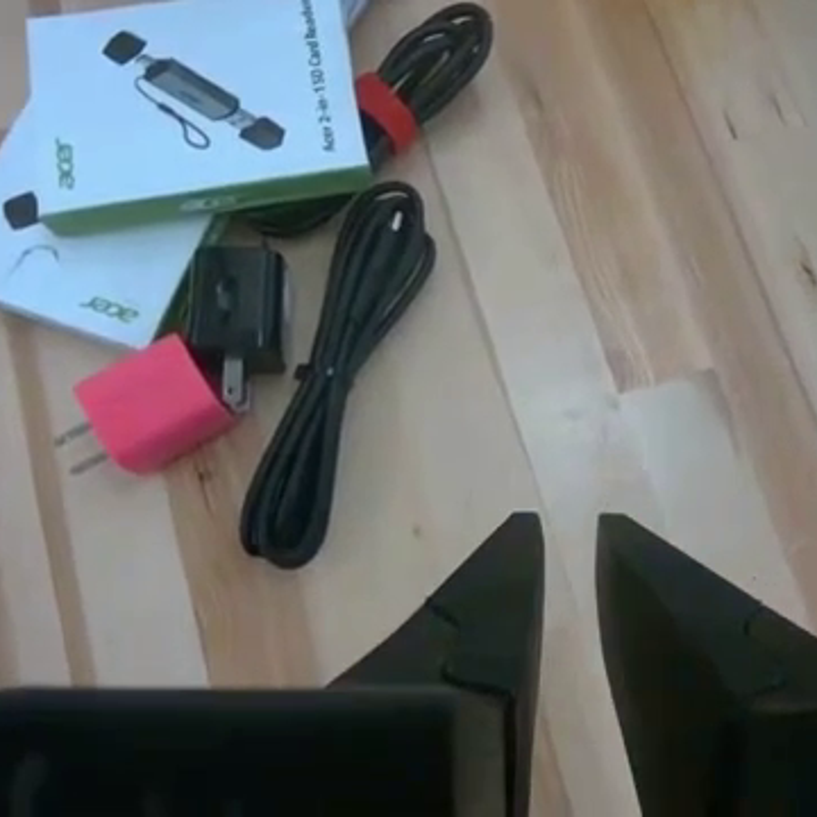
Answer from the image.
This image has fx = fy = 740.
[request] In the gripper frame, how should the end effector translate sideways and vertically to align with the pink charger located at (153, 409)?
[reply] Move the gripper 12.7 centimeters left and 3.0 centimeters down.
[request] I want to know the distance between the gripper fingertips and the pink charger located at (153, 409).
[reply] That's about 18.7 centimeters.
